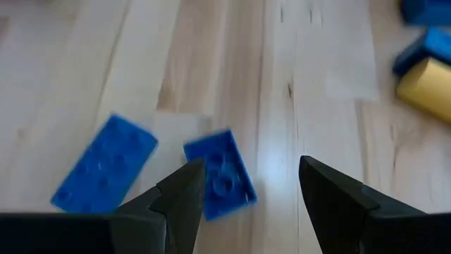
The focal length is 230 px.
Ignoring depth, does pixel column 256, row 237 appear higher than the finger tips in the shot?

no

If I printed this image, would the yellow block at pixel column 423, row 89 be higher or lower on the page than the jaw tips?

higher

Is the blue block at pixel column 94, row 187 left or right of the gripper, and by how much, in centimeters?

8.9 to the left

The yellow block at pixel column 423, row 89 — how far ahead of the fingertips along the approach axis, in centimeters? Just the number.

6.6

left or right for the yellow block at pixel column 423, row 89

right

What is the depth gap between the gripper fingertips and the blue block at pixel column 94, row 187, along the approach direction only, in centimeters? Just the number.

1.7

